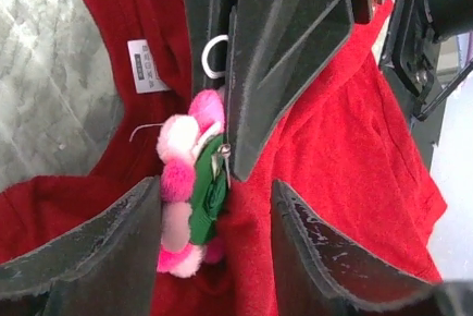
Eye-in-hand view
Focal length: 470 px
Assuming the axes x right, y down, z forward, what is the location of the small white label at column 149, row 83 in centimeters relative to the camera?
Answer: (-4.1, -2.5, 22.4)
